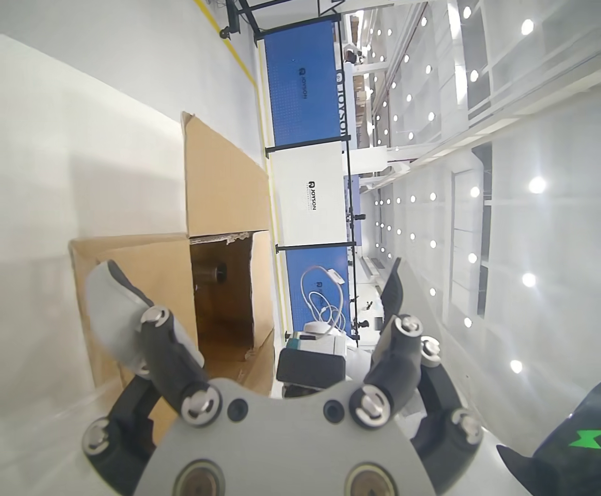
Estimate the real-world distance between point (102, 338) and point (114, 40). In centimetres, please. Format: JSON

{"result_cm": 149.3}

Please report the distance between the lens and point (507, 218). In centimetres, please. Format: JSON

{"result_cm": 379.1}

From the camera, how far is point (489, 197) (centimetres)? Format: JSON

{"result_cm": 410.9}

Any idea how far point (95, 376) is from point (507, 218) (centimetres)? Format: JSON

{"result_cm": 551.5}

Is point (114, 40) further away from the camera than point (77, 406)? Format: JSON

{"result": true}

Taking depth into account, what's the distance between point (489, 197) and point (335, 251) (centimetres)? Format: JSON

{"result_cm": 347.1}

